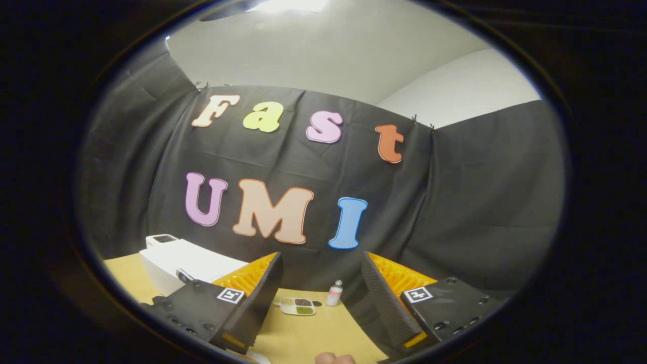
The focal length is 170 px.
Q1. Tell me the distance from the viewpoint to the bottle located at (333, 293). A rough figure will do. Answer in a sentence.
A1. Along the camera's viewing axis, the bottle located at (333, 293) is 60 centimetres out.

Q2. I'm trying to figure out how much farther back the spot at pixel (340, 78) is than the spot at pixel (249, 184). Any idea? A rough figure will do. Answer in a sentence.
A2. The difference in camera distance, the spot at pixel (340, 78) minus the spot at pixel (249, 184), is 103 centimetres.

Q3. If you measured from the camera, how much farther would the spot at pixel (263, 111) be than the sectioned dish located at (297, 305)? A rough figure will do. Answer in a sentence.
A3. The additional distance from the camera to the spot at pixel (263, 111), beyond the sectioned dish located at (297, 305), is 29 centimetres.

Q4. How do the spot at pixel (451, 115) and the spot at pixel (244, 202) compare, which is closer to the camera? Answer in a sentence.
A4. Of the spot at pixel (244, 202) and the spot at pixel (451, 115), the one nearer the lens is the spot at pixel (244, 202).

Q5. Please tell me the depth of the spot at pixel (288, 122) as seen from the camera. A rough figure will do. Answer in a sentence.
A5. The camera is separated from the spot at pixel (288, 122) by 87 centimetres.

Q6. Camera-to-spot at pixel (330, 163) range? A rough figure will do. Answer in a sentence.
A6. In this image, the depth of the spot at pixel (330, 163) is roughly 86 centimetres.

